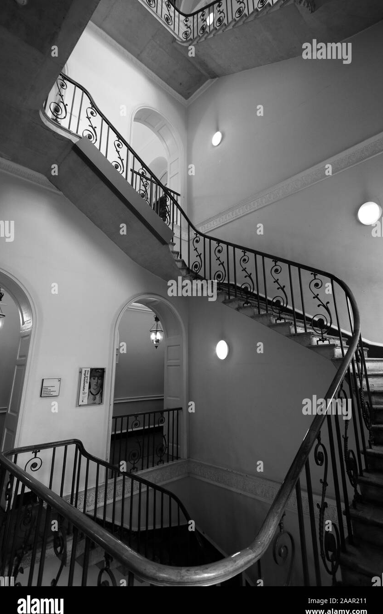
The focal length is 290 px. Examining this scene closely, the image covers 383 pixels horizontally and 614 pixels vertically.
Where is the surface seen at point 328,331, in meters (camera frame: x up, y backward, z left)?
(-0.37, -4.36, -2.05)

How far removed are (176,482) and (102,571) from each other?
15.7 ft

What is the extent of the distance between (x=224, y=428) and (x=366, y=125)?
5.93 meters

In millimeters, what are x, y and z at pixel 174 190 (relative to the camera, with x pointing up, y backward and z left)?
(3319, -8382, 482)

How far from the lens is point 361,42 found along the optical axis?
5387mm

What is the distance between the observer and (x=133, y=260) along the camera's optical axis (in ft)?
19.2

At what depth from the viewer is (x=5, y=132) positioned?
3.90 metres

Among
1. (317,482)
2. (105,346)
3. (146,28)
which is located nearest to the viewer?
(317,482)

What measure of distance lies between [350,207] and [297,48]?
400 cm

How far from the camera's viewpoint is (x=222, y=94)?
7.87 meters

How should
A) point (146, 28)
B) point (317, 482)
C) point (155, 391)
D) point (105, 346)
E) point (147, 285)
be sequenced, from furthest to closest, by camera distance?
point (155, 391), point (146, 28), point (147, 285), point (105, 346), point (317, 482)

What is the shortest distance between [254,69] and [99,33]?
378 cm

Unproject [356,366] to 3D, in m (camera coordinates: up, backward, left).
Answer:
(-0.70, -3.44, -1.94)

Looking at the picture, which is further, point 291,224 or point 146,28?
point 146,28

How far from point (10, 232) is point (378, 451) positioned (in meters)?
5.26

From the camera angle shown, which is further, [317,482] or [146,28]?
[146,28]

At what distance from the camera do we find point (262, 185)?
257 inches

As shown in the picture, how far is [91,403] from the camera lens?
4795mm

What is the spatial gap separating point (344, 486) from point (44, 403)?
396cm

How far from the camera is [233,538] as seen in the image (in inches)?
197

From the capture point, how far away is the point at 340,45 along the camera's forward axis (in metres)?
5.74

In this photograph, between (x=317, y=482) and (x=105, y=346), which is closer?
(x=317, y=482)

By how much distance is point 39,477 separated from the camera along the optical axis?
4103 mm
